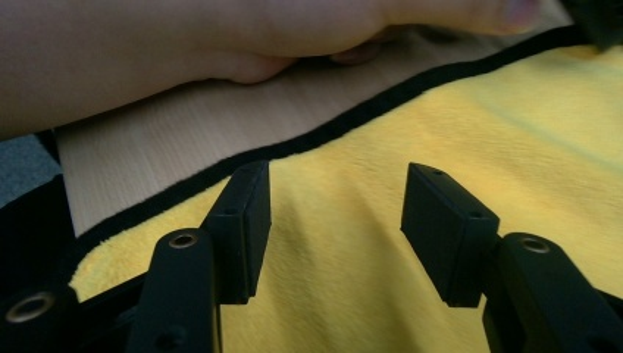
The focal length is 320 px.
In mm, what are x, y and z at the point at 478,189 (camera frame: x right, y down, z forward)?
(71, 5, 135)

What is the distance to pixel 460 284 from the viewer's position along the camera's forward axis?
0.075m

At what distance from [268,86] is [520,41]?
0.145 metres

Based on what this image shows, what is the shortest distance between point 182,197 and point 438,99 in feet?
0.422

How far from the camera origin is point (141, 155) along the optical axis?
0.144m

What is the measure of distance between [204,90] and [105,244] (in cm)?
8.4

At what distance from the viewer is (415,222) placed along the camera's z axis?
0.303ft

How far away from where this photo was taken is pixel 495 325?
0.219ft

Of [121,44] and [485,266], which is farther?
[121,44]

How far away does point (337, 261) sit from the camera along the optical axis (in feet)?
0.398

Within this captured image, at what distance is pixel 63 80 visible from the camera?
0.121 meters

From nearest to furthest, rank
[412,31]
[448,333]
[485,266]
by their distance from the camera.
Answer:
[485,266]
[448,333]
[412,31]

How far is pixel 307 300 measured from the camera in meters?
0.115

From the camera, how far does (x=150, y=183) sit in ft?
0.451

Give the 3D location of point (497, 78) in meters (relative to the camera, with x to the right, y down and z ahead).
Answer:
(0.097, -0.051, 0.165)

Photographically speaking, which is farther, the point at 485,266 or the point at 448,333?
the point at 448,333

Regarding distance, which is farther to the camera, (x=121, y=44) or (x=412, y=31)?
(x=412, y=31)

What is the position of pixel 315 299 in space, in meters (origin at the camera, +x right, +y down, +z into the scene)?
(0.002, 0.044, 0.115)

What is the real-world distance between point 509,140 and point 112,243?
0.580 ft

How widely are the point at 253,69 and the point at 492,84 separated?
4.79 inches

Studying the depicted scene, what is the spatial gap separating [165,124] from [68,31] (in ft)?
0.168

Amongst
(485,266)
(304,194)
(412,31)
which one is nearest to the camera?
(485,266)

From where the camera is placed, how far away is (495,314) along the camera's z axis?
0.067 m
